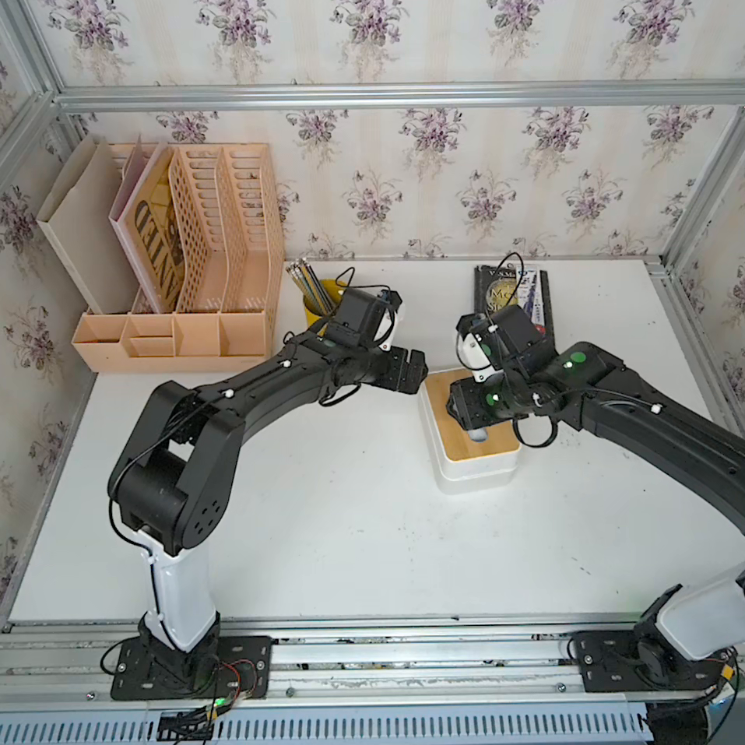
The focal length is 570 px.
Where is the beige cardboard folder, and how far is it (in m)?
(76, 206), 0.888 m
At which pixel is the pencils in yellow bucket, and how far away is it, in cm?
(308, 284), 98.8 cm
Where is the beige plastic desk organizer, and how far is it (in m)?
(205, 220), 1.170 m
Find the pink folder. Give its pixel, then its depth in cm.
(142, 159), 103.7 cm
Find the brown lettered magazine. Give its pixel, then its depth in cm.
(152, 211), 95.4 cm
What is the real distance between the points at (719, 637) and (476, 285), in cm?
72.3
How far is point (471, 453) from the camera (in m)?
0.833
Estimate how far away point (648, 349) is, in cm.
108.9
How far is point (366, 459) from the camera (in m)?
0.949
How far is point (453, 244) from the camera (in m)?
1.244
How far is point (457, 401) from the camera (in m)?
0.745
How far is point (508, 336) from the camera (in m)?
0.628
